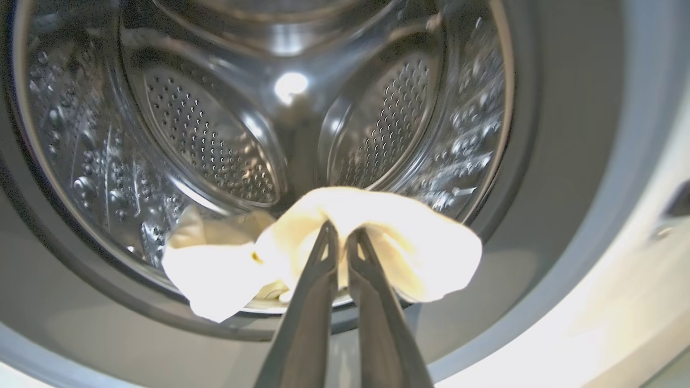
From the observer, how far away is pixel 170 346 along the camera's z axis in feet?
0.640

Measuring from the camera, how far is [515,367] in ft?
0.530

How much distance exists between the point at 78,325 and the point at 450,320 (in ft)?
0.770

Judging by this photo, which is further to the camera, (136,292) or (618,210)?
(136,292)

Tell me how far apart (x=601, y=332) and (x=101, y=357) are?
30.9 cm

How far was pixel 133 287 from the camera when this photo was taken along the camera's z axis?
8.10 inches

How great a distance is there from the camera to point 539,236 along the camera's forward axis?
126 millimetres

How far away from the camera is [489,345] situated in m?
0.151

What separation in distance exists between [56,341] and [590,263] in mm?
283

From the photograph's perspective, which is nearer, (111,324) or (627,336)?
(627,336)

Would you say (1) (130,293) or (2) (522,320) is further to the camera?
(1) (130,293)

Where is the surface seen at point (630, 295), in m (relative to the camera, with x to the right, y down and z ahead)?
(0.159, 0.058, 0.136)

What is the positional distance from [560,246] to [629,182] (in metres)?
0.036

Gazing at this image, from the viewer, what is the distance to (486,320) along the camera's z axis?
14.7cm

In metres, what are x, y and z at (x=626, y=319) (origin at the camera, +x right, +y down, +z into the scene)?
(0.166, 0.077, 0.144)

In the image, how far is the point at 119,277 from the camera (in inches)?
7.89

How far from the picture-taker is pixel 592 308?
0.454 feet
